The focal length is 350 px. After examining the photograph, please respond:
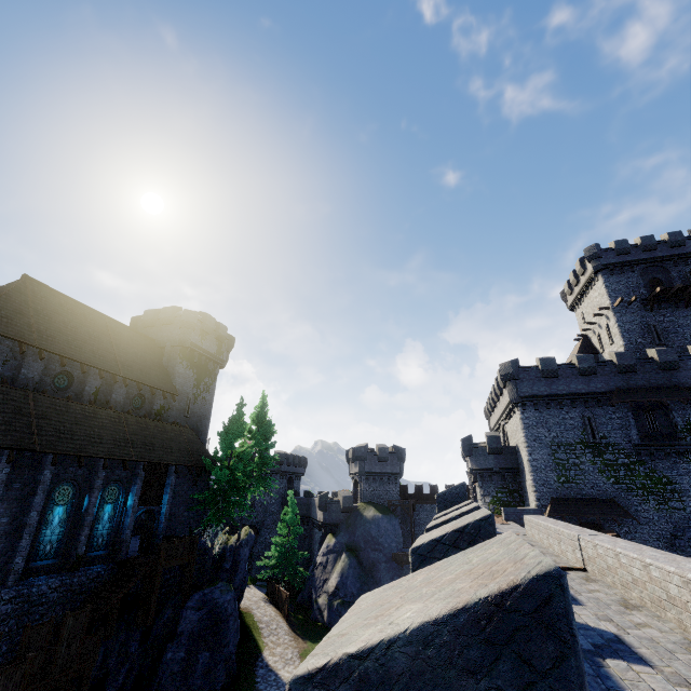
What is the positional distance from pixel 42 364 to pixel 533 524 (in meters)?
29.4

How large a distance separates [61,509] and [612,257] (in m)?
53.9

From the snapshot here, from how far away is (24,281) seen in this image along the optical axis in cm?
2308

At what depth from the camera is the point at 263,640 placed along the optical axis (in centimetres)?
2831

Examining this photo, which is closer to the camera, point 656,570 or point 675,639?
point 675,639

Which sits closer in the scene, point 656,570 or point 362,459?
point 656,570

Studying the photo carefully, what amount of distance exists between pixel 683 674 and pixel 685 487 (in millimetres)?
31006

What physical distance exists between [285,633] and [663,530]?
102 feet

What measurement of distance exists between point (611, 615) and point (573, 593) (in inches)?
67.6

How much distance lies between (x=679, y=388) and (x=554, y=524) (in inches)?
918

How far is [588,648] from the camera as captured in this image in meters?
5.59

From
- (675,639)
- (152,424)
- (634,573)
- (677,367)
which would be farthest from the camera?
(677,367)

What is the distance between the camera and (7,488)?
54.2ft

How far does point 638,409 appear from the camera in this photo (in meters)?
29.4

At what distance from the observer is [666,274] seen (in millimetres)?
37812

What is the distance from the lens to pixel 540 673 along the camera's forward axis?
134 centimetres

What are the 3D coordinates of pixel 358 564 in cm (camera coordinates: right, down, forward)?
(142, 2308, 3647)

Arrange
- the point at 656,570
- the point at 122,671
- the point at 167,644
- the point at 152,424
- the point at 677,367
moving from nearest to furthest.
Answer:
1. the point at 656,570
2. the point at 122,671
3. the point at 167,644
4. the point at 152,424
5. the point at 677,367

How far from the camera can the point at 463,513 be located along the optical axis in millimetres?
7660

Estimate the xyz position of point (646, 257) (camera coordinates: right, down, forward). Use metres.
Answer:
(33.48, -9.80, 38.47)

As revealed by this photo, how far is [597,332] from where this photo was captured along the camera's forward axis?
137ft

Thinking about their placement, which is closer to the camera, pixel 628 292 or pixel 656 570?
pixel 656 570

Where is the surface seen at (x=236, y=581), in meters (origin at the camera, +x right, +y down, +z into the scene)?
(-9.02, 19.62, 28.73)
